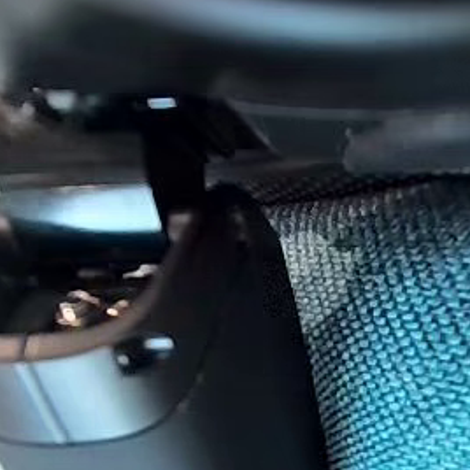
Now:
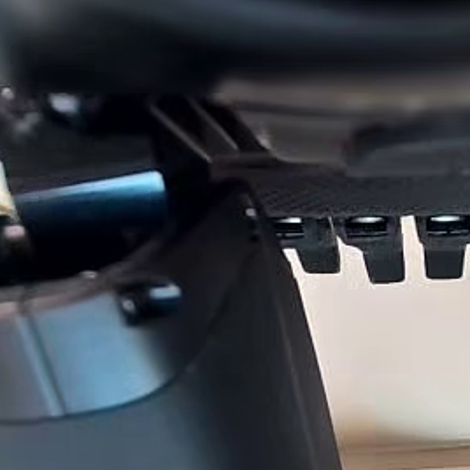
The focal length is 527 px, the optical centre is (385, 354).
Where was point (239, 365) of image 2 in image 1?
on the gripper
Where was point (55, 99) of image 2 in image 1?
on the gripper
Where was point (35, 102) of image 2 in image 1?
on the gripper
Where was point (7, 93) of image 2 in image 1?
on the gripper
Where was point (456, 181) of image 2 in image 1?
on the gripper
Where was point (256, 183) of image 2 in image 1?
on the gripper
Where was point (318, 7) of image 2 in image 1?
on the gripper
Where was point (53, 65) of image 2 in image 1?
on the gripper
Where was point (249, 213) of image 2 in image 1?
on the gripper
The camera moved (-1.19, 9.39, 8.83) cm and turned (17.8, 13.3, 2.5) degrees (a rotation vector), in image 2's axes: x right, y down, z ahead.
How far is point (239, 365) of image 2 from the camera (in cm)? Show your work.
In image 1: it moves with the camera, so can't triangulate
Depth: about 5.0 cm
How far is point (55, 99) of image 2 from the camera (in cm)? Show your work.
In image 1: it moves with the camera, so can't triangulate
Depth: about 4.7 cm
